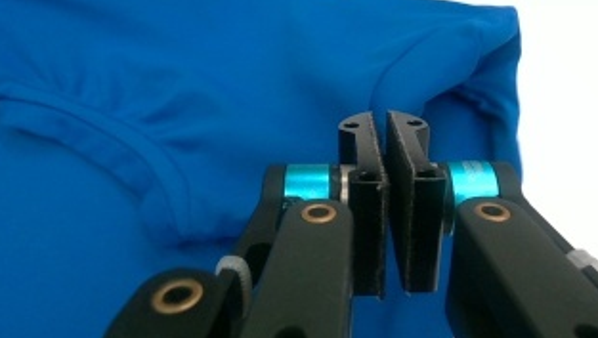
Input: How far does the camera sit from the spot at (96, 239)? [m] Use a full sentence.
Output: The distance between the lens and the spot at (96, 239) is 0.169 m.
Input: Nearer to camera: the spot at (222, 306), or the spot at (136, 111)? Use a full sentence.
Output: Checking the spot at (222, 306) against the spot at (136, 111), the one with less depth is the spot at (222, 306).
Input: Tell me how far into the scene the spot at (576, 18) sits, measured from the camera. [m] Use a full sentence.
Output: Relative to the camera, the spot at (576, 18) sits at a depth of 0.179 m.
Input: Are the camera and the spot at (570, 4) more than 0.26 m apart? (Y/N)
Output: N
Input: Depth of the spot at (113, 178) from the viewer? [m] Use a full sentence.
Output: The spot at (113, 178) appears at a camera distance of 0.183 m.
